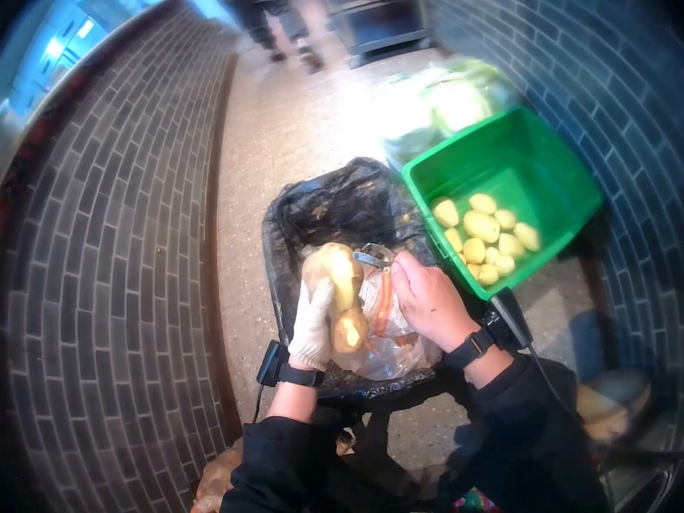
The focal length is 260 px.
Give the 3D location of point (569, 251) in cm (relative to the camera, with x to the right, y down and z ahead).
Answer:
(81.6, -2.2, 68.2)

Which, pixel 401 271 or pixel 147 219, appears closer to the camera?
pixel 401 271

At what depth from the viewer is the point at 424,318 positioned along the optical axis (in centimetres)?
26.6

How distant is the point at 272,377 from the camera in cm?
33.4

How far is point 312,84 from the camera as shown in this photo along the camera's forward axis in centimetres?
131.8

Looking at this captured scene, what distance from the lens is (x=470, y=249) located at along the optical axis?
0.71 meters

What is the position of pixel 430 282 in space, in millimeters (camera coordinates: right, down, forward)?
(99, 28, 280)

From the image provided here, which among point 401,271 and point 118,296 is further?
point 118,296

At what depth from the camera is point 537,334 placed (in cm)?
66.2

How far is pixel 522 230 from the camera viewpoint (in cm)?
67.8

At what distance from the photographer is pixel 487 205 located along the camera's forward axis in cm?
73.2

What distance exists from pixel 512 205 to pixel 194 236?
122.5cm

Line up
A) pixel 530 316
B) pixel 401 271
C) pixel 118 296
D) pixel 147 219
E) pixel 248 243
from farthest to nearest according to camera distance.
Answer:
pixel 248 243, pixel 147 219, pixel 530 316, pixel 118 296, pixel 401 271

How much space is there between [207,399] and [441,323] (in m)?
0.91

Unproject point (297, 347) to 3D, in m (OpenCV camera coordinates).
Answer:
(-0.059, 0.119, 0.330)

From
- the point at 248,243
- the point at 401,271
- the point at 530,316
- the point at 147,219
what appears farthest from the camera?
the point at 248,243

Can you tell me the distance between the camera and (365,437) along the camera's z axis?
2.357 ft

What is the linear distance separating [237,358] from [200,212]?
0.67 m

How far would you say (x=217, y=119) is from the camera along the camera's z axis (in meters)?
1.40

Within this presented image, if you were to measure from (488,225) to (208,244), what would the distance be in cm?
111.5

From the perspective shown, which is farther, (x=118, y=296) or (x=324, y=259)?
(x=118, y=296)

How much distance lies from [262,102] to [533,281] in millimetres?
1689

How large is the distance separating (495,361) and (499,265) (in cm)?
51.0
